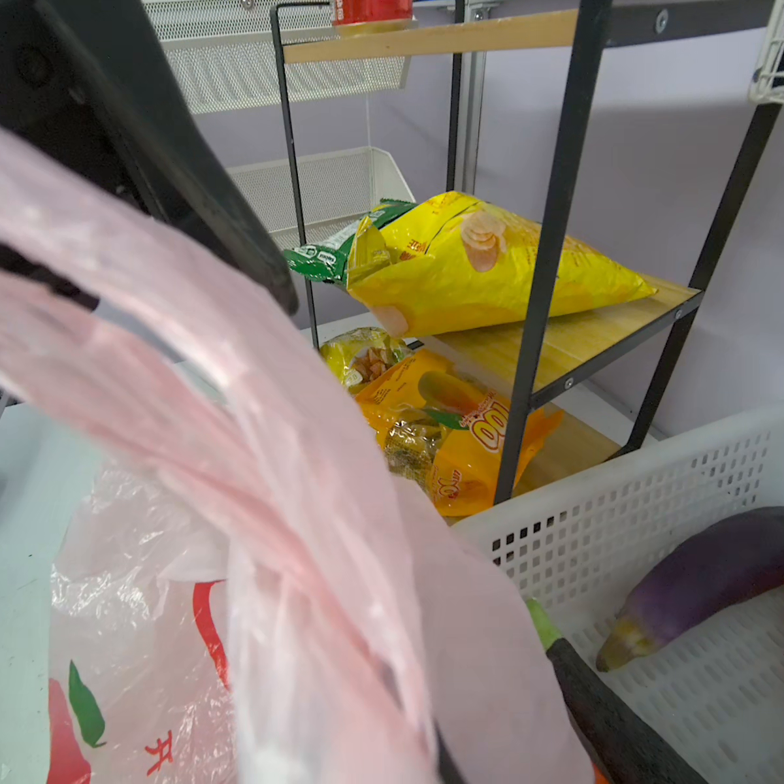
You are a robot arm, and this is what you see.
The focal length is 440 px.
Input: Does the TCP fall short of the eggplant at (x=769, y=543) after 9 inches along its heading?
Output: no
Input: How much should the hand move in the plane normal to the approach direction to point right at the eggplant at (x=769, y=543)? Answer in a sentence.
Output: It's 11.7 inches right and 5.9 inches down in the gripper's frame.
